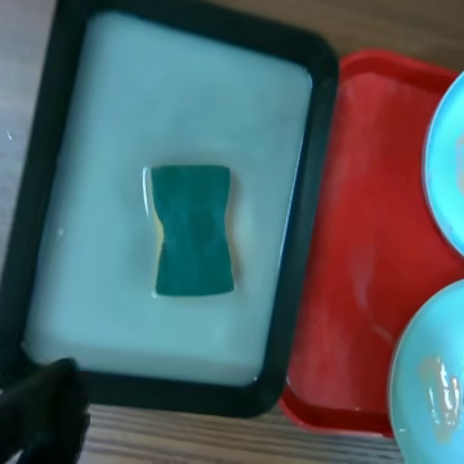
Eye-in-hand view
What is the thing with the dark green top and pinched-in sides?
A sponge
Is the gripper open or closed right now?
I can't tell, because only a blurry dark part of what may be the gripper shows at the lower left edge.
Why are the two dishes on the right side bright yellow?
They aren't yellow; the two dishes on the right are light blue.
Tell me the sideways offset of the black-rimmed tray at (x=121, y=116) relative to the end effector.
Left by 4.3 in
How much farther forward along the approach axis is the black-rimmed tray at (x=121, y=116) than the fingertips?
9.1 in
Compute the lateral displacement of the green sponge at (x=191, y=231) from the center of the fingertips.
Left by 2.2 in
how far up or down should you move the gripper, in its own frame, to line up on the black-rimmed tray at (x=121, y=116)?
Up by 0.6 in
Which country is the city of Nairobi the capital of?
Nairobi is the capital of Kenya.
